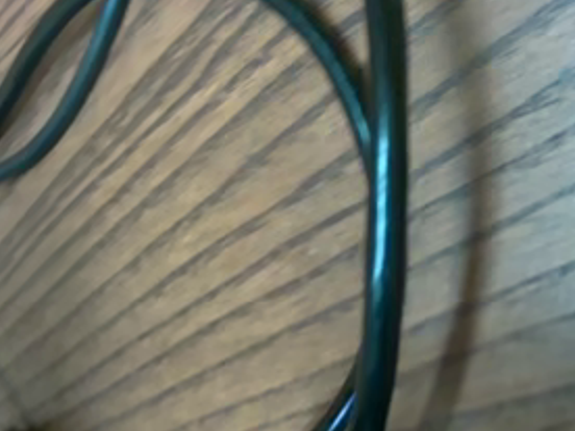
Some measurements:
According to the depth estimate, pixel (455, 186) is 10 centimetres from the camera.
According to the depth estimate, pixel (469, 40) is 10 centimetres from the camera.
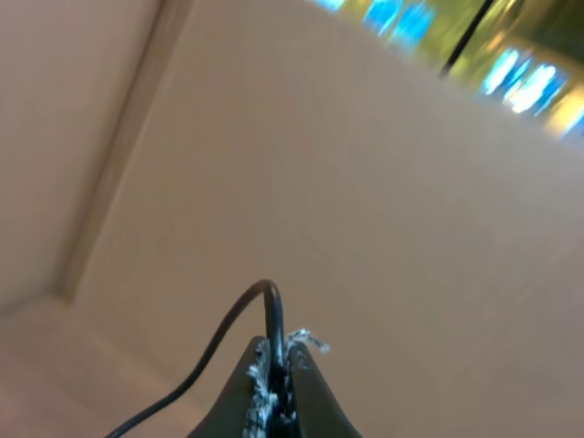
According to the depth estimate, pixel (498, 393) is 61 centimetres from the camera.
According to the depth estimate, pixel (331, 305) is 67 centimetres from the camera.
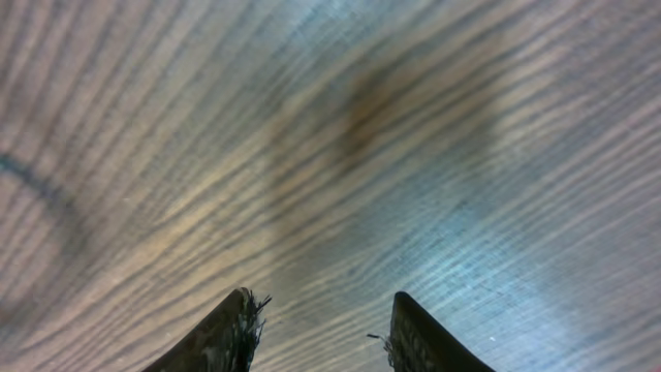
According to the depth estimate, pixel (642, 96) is 11 centimetres from the camera.
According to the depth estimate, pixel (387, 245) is 14 centimetres from the camera.
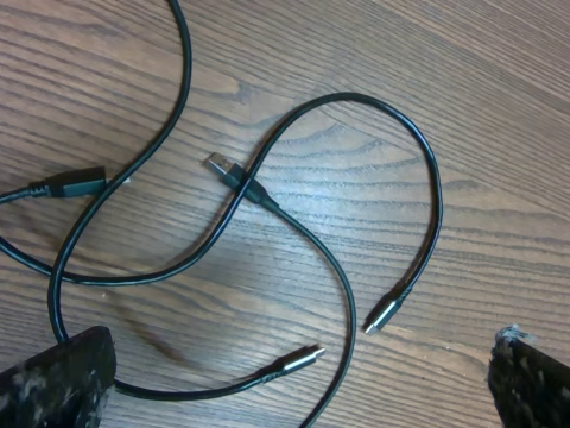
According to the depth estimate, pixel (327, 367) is 25 centimetres from the camera.
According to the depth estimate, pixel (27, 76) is 22 centimetres from the camera.
